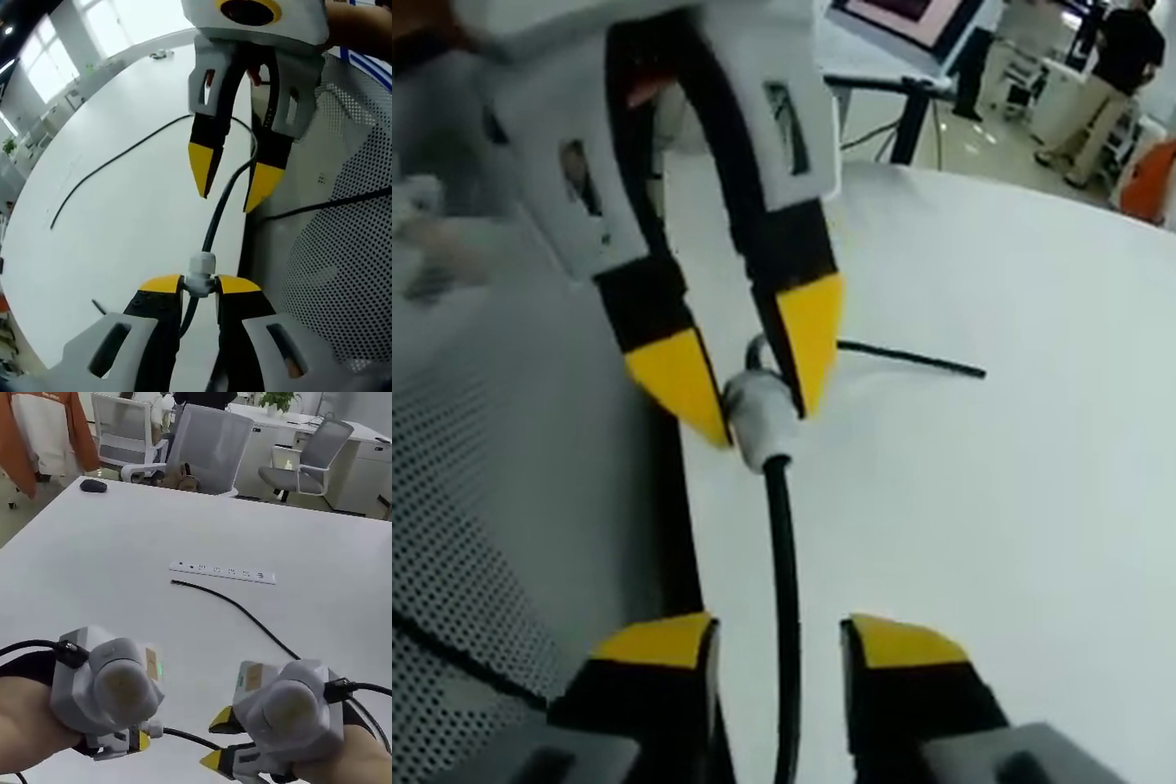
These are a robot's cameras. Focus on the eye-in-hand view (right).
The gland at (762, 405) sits 14cm from the camera.
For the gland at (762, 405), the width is 2cm.
